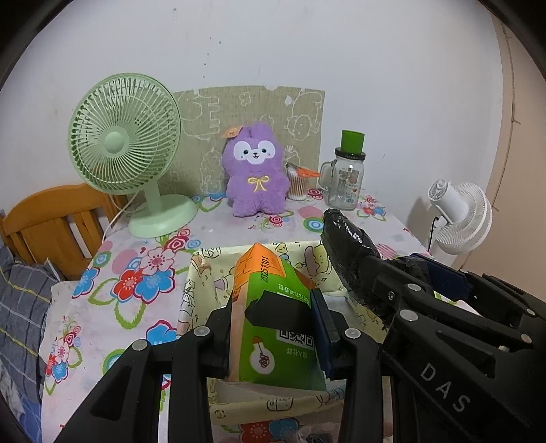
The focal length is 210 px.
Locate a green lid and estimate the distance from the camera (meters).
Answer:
[353,142], 0.396 meters

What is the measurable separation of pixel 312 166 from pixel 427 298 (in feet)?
1.769

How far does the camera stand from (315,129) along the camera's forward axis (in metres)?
0.494

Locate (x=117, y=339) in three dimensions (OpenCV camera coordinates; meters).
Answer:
(-0.210, 0.135, 0.196)

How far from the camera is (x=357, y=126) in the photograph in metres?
0.501

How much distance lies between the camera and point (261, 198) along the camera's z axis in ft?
1.405

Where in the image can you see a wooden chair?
(51,218)

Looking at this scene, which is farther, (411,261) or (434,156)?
(434,156)

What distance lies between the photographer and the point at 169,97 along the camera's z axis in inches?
9.38

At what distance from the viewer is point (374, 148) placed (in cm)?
54.7

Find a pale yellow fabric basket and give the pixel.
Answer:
(201, 273)

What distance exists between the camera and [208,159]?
1.621 feet

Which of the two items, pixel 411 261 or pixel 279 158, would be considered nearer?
pixel 411 261

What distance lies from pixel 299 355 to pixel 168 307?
0.783 ft

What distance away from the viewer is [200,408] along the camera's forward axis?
0.040m

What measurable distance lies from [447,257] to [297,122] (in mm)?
1235

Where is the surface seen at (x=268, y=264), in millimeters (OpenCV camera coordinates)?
(-3, 13, 102)

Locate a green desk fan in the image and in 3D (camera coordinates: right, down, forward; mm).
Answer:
(126, 147), at (-225, -138, 238)

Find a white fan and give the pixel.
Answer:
[457,211]

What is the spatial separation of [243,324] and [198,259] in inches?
5.36

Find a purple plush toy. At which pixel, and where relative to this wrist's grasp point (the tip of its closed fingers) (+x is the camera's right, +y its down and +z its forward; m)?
(254, 174), offset (-0.041, -0.166, 0.285)

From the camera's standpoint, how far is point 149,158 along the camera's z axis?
0.274 meters

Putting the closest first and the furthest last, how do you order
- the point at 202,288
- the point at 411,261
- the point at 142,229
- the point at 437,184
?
the point at 411,261 → the point at 202,288 → the point at 142,229 → the point at 437,184
